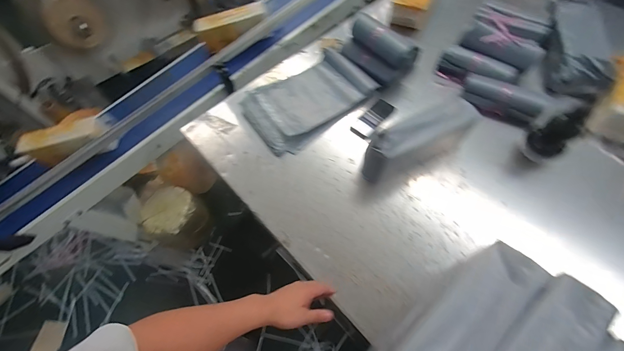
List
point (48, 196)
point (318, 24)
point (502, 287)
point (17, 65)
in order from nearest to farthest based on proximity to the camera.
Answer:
point (502, 287) < point (48, 196) < point (318, 24) < point (17, 65)

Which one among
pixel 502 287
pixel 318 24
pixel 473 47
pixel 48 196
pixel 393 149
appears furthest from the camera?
pixel 318 24

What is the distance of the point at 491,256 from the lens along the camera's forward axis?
43.7cm

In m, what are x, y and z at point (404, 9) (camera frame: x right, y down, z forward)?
(0.377, -0.679, 1.134)

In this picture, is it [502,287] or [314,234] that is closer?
[502,287]

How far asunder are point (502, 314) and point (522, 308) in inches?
1.18

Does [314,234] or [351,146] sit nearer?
[314,234]

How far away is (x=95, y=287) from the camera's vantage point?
1510 mm

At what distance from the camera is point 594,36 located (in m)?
0.941

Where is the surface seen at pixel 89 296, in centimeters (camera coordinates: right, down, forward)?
(-119.4, 65.1, 148.5)

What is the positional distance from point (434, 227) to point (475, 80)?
529mm

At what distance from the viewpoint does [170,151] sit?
1330 millimetres

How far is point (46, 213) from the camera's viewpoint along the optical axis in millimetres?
1110

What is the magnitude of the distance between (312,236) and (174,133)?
2.976 ft

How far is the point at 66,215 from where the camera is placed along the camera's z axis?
1.153 m

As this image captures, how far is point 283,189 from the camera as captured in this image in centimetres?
81.9

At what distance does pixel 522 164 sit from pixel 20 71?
8.702ft

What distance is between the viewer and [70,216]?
3.803 feet

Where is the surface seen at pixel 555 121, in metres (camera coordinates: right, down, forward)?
(0.646, -0.143, 0.734)

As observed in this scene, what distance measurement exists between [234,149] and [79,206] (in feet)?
2.636

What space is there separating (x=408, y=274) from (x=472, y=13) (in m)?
1.022

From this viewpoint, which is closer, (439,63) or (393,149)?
(393,149)

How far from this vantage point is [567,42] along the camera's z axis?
3.277 ft
